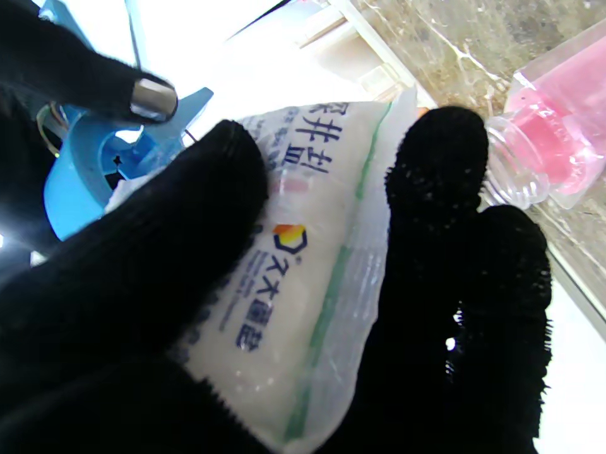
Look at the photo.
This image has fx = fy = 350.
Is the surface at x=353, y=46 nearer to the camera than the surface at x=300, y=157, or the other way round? the surface at x=300, y=157
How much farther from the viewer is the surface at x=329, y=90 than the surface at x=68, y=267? 78.2 centimeters
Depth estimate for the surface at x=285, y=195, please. 7.9 centimeters
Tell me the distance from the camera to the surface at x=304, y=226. 7.6 centimeters
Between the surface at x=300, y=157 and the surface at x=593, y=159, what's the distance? 13.5 centimeters
